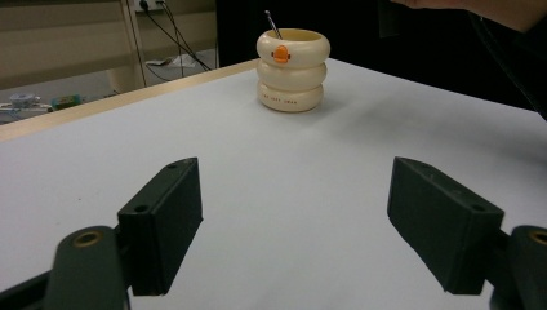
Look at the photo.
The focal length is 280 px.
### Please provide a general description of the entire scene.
The photograph shows a white tabletop with a cream-coloured, ringed container standing near its far edge and a thin item protruding from the top. Two dark gripper jaws extend into the foreground from the left and right. Dark cables hang in the background at the upper left, and part of a person's arm or hand is visible at the upper right.

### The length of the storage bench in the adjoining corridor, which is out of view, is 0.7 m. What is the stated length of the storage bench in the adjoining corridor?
The stated length of the storage bench is 0.7 m.

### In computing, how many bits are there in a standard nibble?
Four bits.

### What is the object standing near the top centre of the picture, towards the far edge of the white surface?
It is a cream-coloured, ringed cup-like container with an orange beak and a small face on its front.

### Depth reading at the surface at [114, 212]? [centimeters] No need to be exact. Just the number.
24

